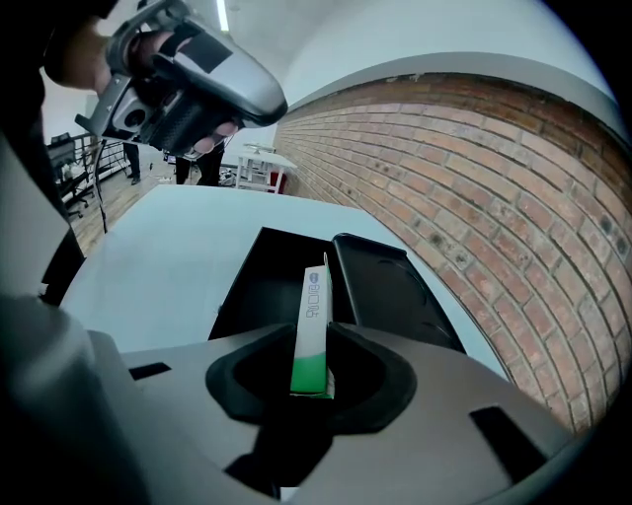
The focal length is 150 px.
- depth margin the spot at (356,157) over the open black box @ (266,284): 505 millimeters
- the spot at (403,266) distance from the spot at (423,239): 321 millimeters
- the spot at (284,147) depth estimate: 2024 millimeters
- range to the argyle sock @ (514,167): No argyle sock visible
